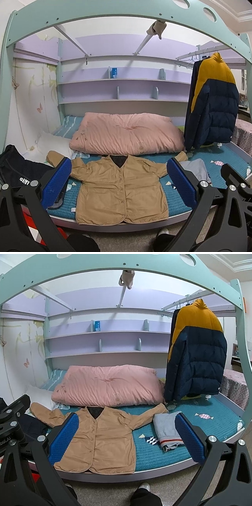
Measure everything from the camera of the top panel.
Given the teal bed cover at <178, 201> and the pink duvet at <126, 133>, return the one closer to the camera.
The teal bed cover
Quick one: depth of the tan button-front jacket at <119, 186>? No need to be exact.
62 centimeters
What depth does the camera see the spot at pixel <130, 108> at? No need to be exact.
143 centimeters
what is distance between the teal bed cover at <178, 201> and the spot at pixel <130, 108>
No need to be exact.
113 centimeters
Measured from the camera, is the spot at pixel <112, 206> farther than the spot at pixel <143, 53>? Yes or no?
No
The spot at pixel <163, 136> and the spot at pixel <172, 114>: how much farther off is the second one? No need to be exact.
57 centimeters
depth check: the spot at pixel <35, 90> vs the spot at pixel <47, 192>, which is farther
The spot at pixel <35, 90>
